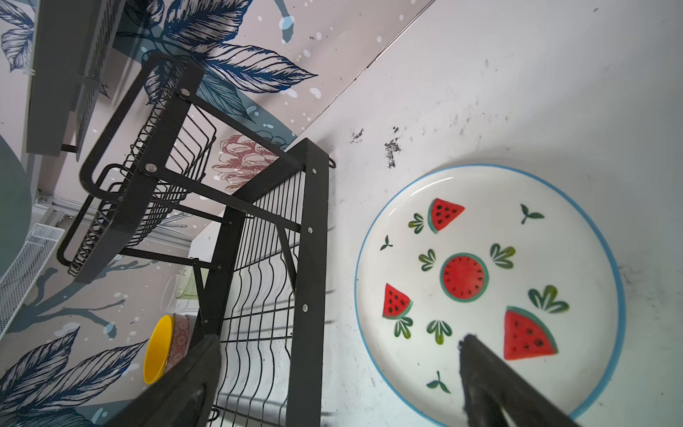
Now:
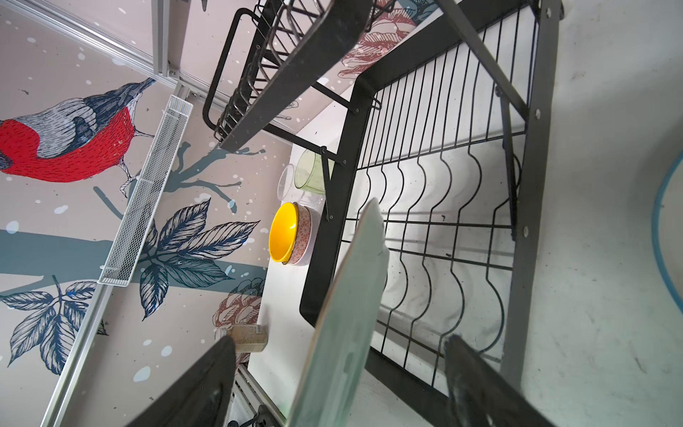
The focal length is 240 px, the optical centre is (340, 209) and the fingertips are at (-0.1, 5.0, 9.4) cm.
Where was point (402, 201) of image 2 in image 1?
[260, 295]
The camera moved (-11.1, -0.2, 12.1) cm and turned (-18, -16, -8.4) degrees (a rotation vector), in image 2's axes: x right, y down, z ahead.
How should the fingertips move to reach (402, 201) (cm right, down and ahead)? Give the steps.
In image 1: (260, 295)
Lens distortion: small
Corrected for the turn = (260, 295) rotated by (18, 16, 8.4) degrees = (327, 207)
Disparity in x = 327 - 402 = -75 px
Pixels from centre = 327 - 340 = -13 px
Depth = (focal length * move right - pixels from centre * move ahead) / disparity = (240 * (-11.1) - (-13) * 12.1) / (-75) = (-2664 - (-157.3)) / (-75) = -2506.7 / (-75) = 33.4 cm
Right of the camera = (x - centre x) * depth / focal length = (402 - 340) * 33.4 / 240 = 8.6 cm
Down from the camera = (y - centre y) * depth / focal length = (201 - 209) * 33.4 / 240 = -1.1 cm
Offset = (right, down, depth) - fingertips = (8.6, -1.1, 33.4) - (-0.1, 5.0, 9.4) = (8.7, -6.1, 24.0) cm
Would the fingertips close on that exact spot? no
